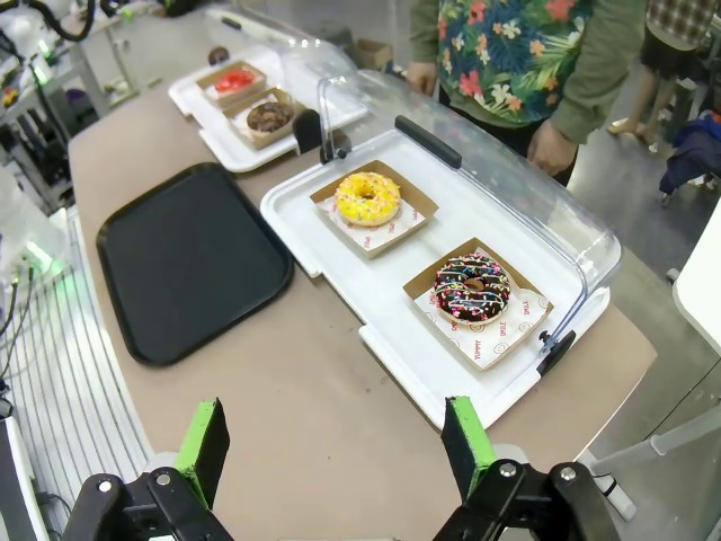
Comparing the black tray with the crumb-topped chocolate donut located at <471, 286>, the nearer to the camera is the crumb-topped chocolate donut.
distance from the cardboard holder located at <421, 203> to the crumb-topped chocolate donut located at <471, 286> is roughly 6.4 in
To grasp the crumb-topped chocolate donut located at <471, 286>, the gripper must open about 3.6 in.
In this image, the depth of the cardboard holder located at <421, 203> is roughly 22.7 in.
